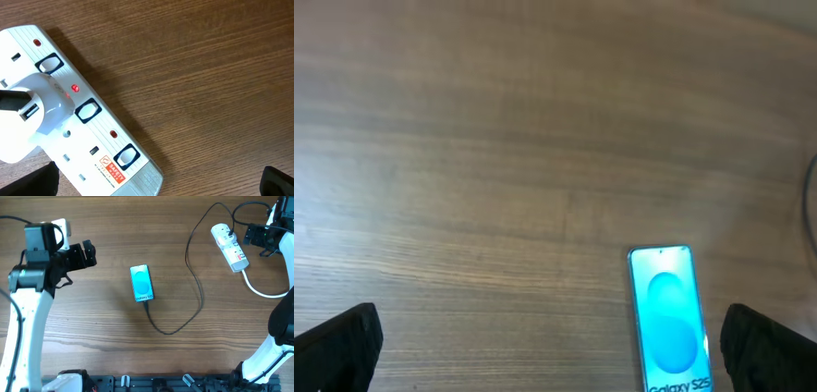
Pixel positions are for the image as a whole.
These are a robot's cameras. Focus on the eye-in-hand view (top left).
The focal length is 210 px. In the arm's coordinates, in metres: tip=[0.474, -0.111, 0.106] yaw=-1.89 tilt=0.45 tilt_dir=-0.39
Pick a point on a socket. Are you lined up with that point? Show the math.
Socket: at (94, 138)
Where the gripper would land: (156, 135)
Offset right in the image ≈ -0.055 m
Offset up in the image ≈ 0.001 m
Image right, in the arm's axes = (cos(yaw), sin(yaw)) = (cos(-1.89), sin(-1.89)) = (-0.314, -0.949)
Image up, in the arm's axes = (-sin(yaw), cos(yaw)) = (0.949, -0.314)
Move = offset right * image right + offset up * image up = -0.055 * (-0.314, -0.949) + 0.001 * (0.949, -0.314) = (0.018, 0.052) m
New position = tip + move = (0.474, -0.111) + (0.018, 0.052) = (0.492, -0.059) m
Distance to move = sqrt(0.018^2 + 0.052^2) = 0.055 m
Lined up (within 0.02 m)? 0.055 >= 0.02, so no
